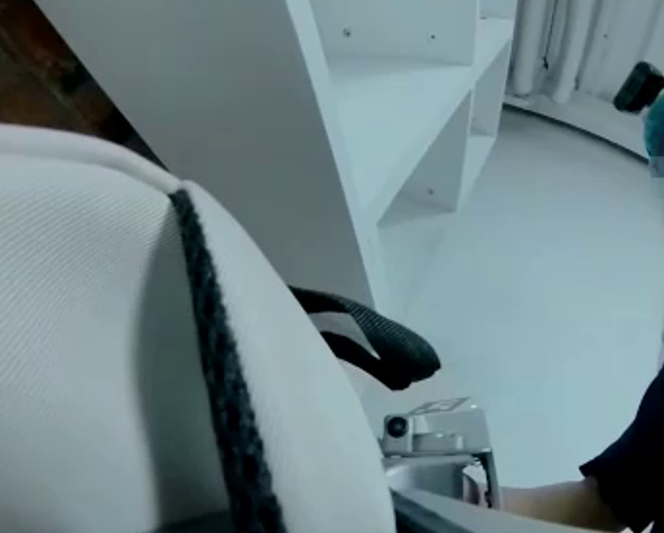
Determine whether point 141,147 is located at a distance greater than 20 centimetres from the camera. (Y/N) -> Y
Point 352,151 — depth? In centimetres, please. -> That's 28.9 centimetres.
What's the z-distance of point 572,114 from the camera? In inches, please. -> Looks like 43.5 inches.
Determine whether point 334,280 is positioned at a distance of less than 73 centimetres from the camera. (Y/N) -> Y
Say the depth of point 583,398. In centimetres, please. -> The depth is 56.5 centimetres.
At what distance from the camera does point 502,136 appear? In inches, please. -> I'd estimate 47.6 inches.
